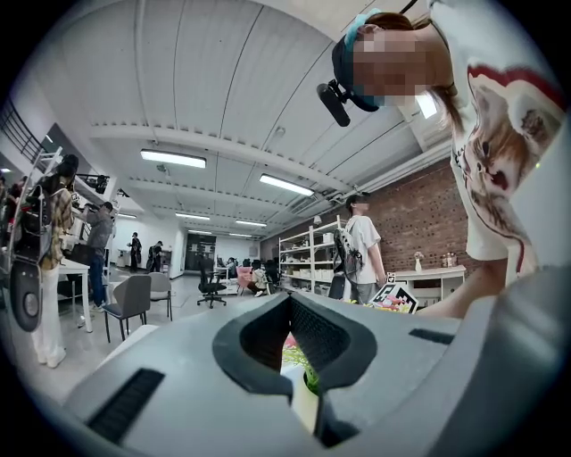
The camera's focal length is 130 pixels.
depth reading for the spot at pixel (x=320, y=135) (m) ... 1.9
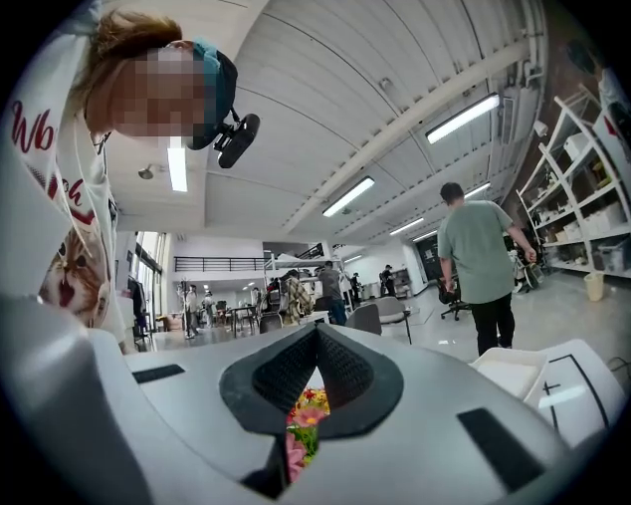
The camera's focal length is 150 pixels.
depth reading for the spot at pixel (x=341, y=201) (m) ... 2.6
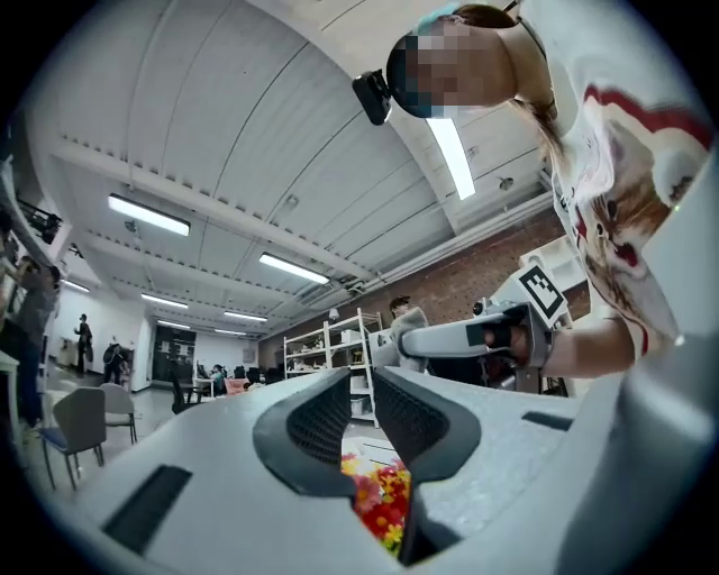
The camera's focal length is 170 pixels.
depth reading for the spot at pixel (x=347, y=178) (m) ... 1.8
